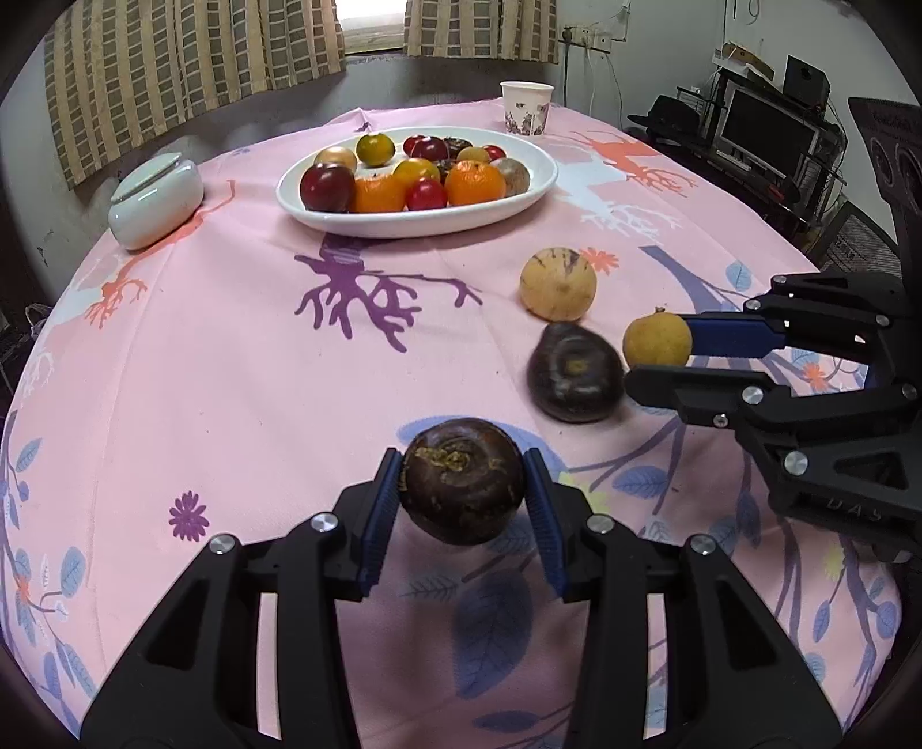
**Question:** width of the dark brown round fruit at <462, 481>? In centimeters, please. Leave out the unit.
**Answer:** 3.9

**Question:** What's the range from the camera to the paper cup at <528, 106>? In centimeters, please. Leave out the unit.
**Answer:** 36.5

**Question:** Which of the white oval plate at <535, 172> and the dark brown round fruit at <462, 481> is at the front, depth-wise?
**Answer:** dark brown round fruit

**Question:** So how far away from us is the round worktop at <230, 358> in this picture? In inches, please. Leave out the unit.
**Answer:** 6.9

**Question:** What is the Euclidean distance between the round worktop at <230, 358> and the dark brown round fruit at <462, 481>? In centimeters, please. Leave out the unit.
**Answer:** 15.9

